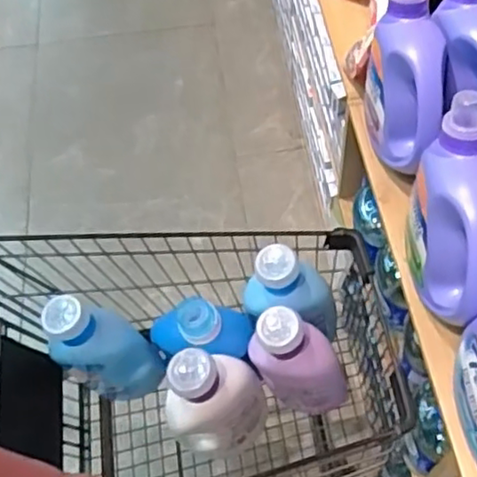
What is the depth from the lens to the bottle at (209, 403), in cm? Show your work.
Edge pixels: (205, 351), (205, 458)
Physical size across the view ≈ 15.8 cm
Size in the image = 458 - 351 = 107 px
Focal length ≈ 640 px
Distance from the camera = focal length · physical size / size in the image = 640 · 15.8 / 107 = 94.5 cm
